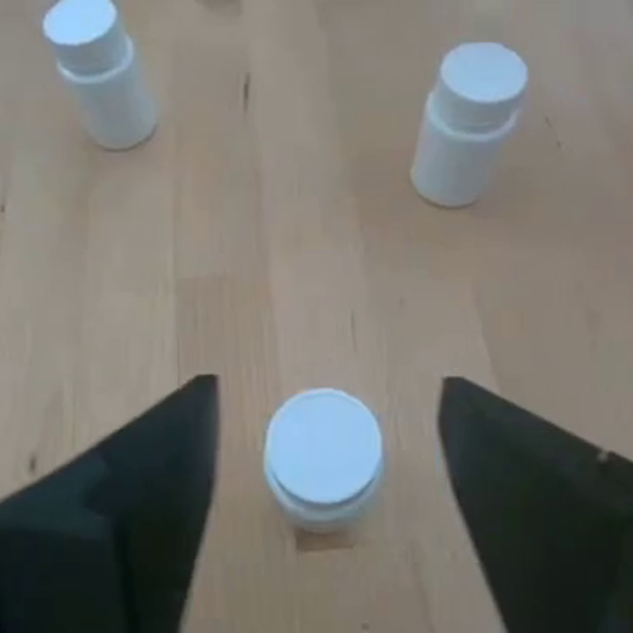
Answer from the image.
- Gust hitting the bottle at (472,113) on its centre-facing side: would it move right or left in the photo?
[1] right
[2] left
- 1
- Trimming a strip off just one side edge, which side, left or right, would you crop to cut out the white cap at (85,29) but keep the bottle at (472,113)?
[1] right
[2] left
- 2
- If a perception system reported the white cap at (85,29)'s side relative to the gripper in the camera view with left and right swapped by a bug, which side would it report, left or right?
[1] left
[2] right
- 2
